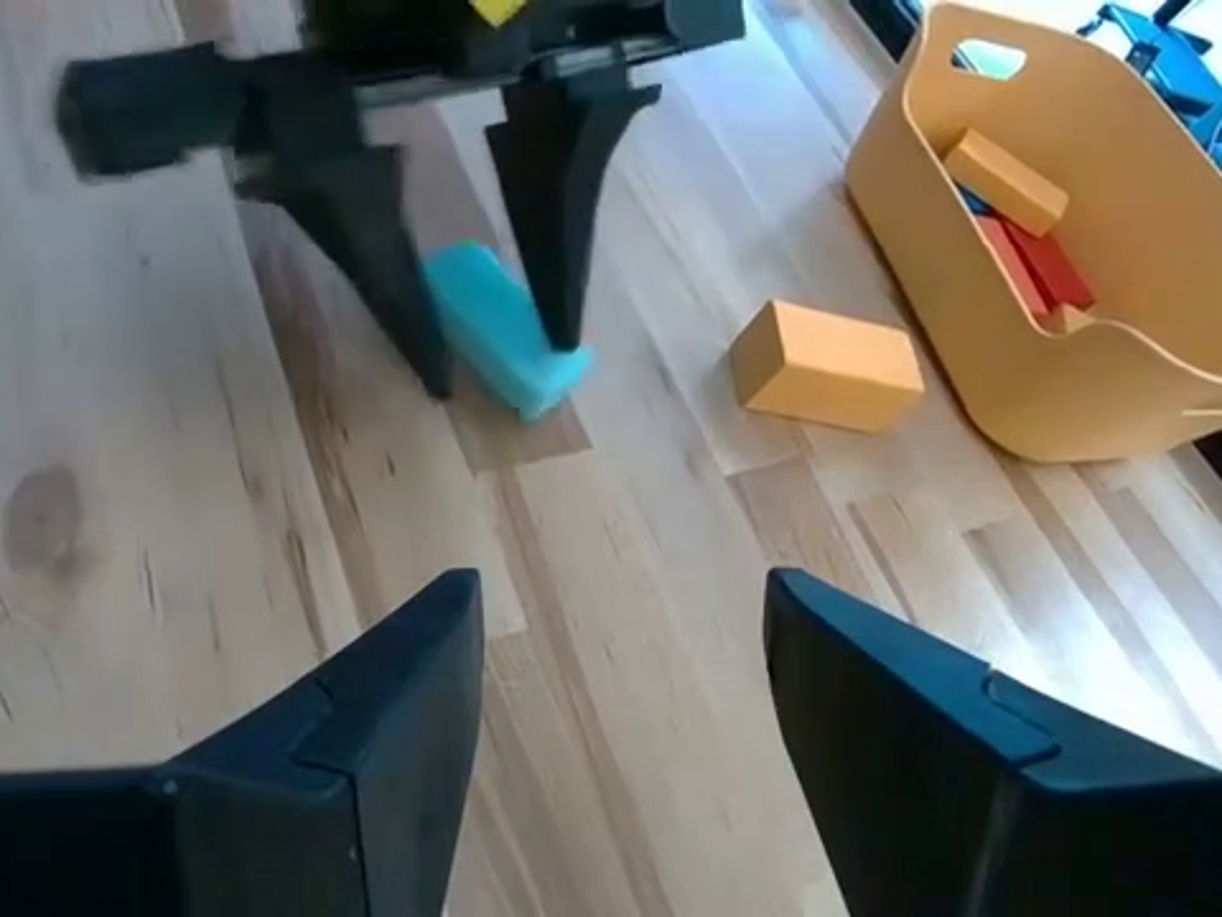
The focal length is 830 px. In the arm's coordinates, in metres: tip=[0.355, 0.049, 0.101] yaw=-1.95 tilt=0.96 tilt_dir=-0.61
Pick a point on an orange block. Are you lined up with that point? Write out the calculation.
Orange block: at (826, 362)
Going straight down, the gripper lands at: (452, 779)
Error right in the picture ≈ 0.116 m
Error up in the picture ≈ 0.139 m
Picture right, in the arm's axes = (cos(yaw), sin(yaw)) = (cos(-1.95), sin(-1.95)) = (-0.370, -0.929)
Picture up, in the arm's axes = (-sin(yaw), cos(yaw)) = (0.929, -0.370)
Move = error right × picture right + error up × picture up = 0.116 × (-0.370, -0.929) + 0.139 × (0.929, -0.370) = (0.086, -0.159) m
Goal = tip + move = (0.355, 0.049) + (0.086, -0.159) = (0.441, -0.110) m
Distance to move = √(0.086² + (-0.159)²) = 0.181 m
Lined up (within 0.02 m)? 0.181 ≥ 0.02, so no
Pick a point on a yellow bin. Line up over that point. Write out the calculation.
Yellow bin: at (1101, 284)
Going straight down, the gripper lands at: (452, 779)
Error right in the picture ≈ 0.304 m
Error up in the picture ≈ 0.248 m
Picture right, in the arm's axes = (cos(yaw), sin(yaw)) = (cos(-1.95), sin(-1.95)) = (-0.370, -0.929)
Picture up, in the arm's axes = (-sin(yaw), cos(yaw)) = (0.929, -0.370)
Move = error right × picture right + error up × picture up = 0.304 × (-0.370, -0.929) + 0.248 × (0.929, -0.370) = (0.118, -0.374) m
Goal = tip + move = (0.355, 0.049) + (0.118, -0.374) = (0.473, -0.325) m
Distance to move = √(0.118² + (-0.374)²) = 0.392 m
Lined up already (within 0.02 m)? 0.392 ≥ 0.02, so no
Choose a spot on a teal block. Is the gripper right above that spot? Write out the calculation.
Teal block: at (495, 327)
Going straight down, the gripper lands at: (452, 779)
Error right in the picture ≈ 0.001 m
Error up in the picture ≈ 0.128 m
Picture right, in the arm's axes = (cos(yaw), sin(yaw)) = (cos(-1.95), sin(-1.95)) = (-0.370, -0.929)
Picture up, in the arm's axes = (-sin(yaw), cos(yaw)) = (0.929, -0.370)
Move = error right × picture right + error up × picture up = 0.001 × (-0.370, -0.929) + 0.128 × (0.929, -0.370) = (0.119, -0.048) m
Goal = tip + move = (0.355, 0.049) + (0.119, -0.048) = (0.474, 0.001) m
Distance to move = √(0.119² + (-0.048)²) = 0.128 m
Lined up (within 0.02 m)? 0.128 ≥ 0.02, so no
